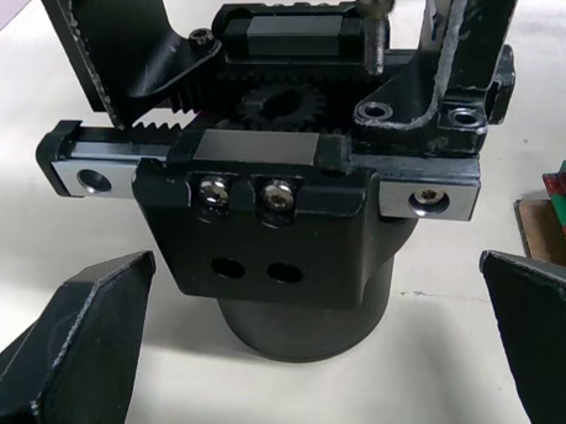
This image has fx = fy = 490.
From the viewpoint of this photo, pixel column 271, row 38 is 3.8 inches away.
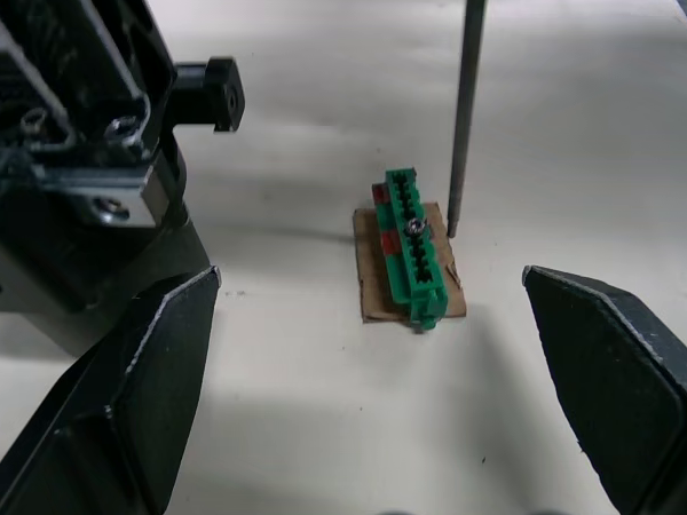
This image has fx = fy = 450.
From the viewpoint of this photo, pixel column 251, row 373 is 4.2 inches away.
